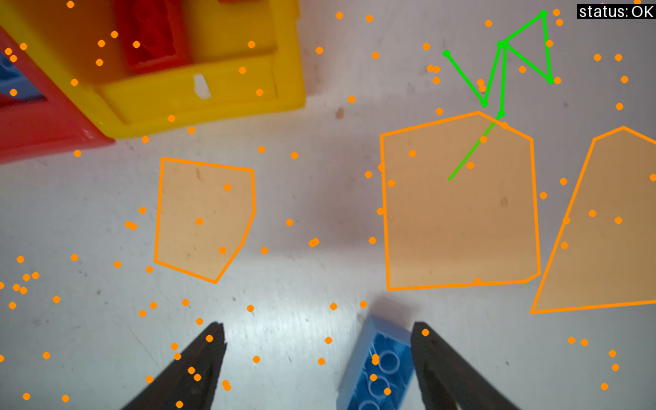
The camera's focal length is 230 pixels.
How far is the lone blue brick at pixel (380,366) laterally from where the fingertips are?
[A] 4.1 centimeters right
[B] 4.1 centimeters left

A

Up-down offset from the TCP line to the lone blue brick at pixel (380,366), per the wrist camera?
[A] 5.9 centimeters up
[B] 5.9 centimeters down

B

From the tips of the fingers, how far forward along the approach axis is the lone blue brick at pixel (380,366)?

2.2 centimeters

